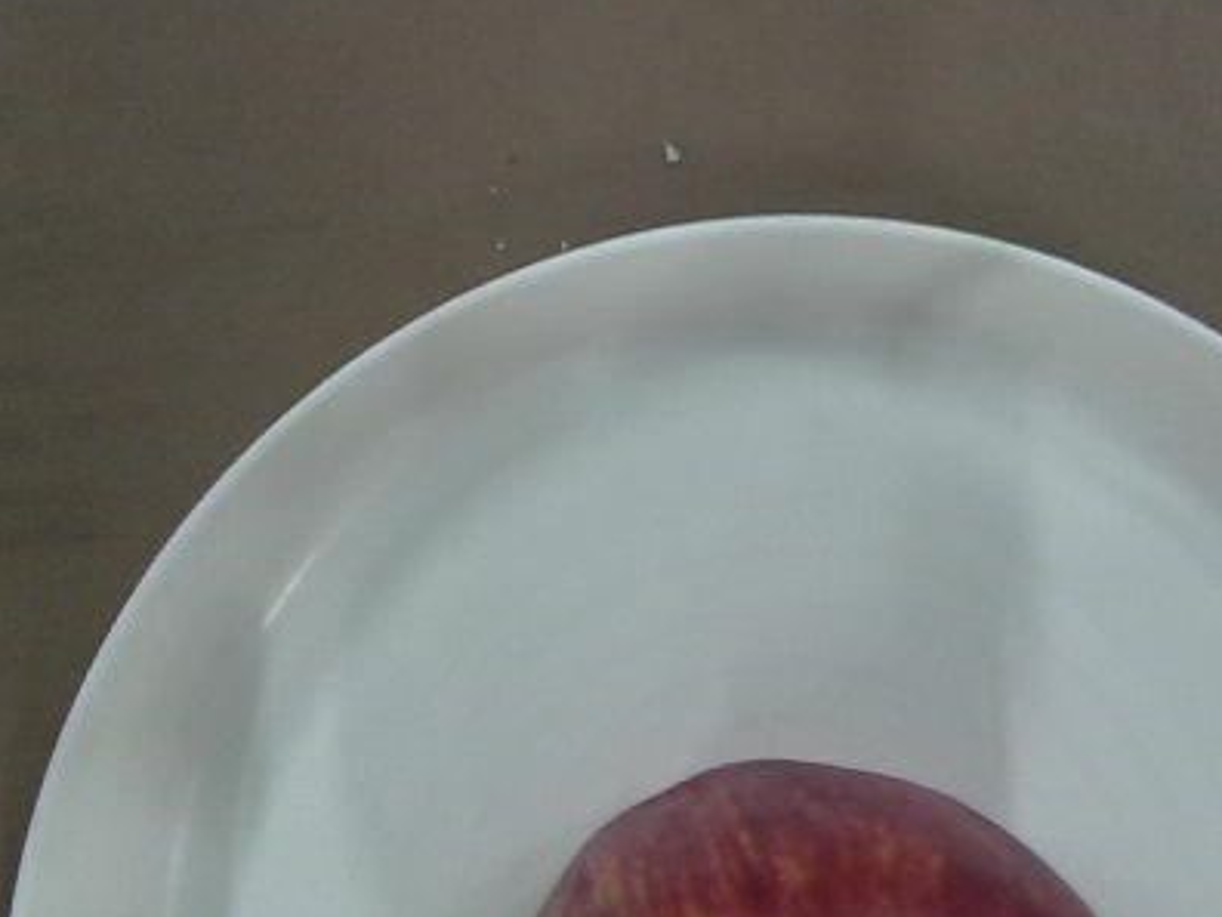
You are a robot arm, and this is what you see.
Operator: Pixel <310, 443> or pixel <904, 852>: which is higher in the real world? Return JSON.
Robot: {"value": "pixel <904, 852>"}
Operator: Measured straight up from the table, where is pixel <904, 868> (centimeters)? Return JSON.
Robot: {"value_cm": 5.6}
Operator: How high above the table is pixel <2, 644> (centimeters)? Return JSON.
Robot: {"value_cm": 0.0}
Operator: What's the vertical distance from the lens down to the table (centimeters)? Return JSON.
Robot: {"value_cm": 19.0}
